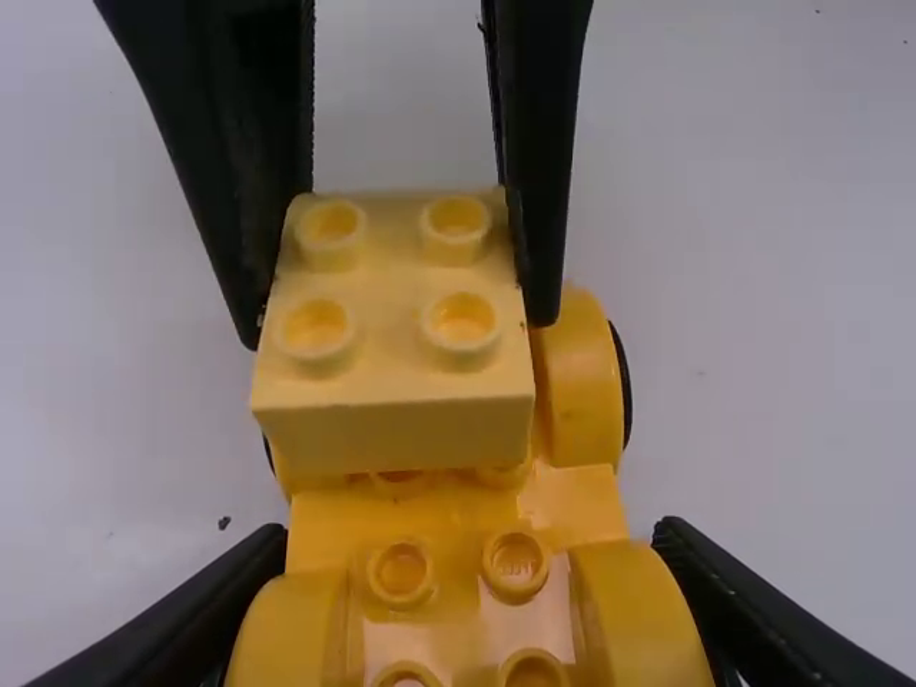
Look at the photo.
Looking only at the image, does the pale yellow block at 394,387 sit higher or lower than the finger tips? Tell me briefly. The pale yellow block at 394,387 is higher in the image.
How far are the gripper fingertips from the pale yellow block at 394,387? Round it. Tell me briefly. Measured at the fingertips, my distance to the pale yellow block at 394,387 is 5 cm.
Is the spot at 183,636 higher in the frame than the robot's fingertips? No.
